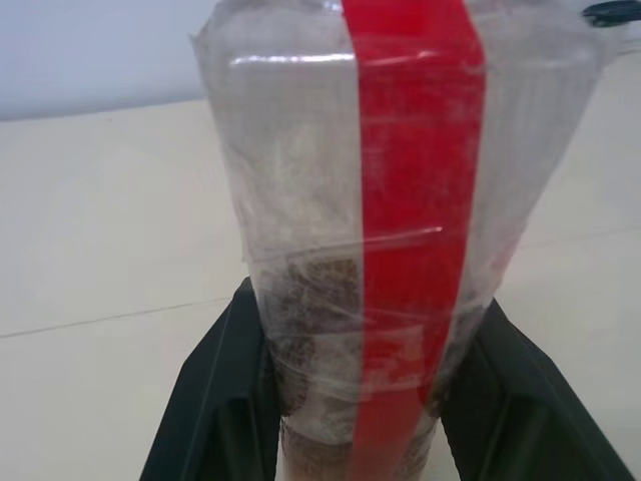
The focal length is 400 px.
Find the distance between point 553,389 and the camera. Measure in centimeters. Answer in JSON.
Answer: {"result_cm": 6.1}
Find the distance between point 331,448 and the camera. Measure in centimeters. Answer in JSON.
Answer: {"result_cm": 7.1}
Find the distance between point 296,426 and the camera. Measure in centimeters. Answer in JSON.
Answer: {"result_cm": 7.2}
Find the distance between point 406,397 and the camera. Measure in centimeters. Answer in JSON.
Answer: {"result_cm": 6.4}
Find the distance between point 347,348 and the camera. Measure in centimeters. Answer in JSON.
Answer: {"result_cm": 6.0}
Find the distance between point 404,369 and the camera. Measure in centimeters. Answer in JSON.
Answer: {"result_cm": 6.1}
